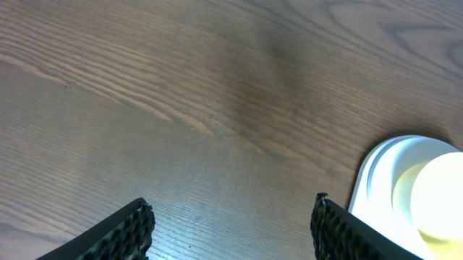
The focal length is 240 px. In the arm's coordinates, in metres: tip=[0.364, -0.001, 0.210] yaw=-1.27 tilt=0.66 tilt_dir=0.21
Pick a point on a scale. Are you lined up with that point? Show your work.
Scale: pixel (376, 180)
Where the gripper would land, going straight down: (220, 189)
Gap right in the picture ≈ 0.190 m
Gap up in the picture ≈ 0.012 m
Picture right, in the arm's axes = (cos(yaw), sin(yaw)) = (cos(-1.27), sin(-1.27)) = (0.296, -0.955)
Picture up, in the arm's axes = (-sin(yaw), cos(yaw)) = (0.955, 0.296)
Move = gap right × picture right + gap up × picture up = 0.190 × (0.296, -0.955) + 0.012 × (0.955, 0.296) = (0.068, -0.178) m
Goal = tip + move = (0.364, -0.001) + (0.068, -0.178) = (0.432, -0.179) m
Length of the move = √(0.068² + (-0.178)²) = 0.191 m
Lined up (within 0.02 m)? 0.191 ≥ 0.02, so no
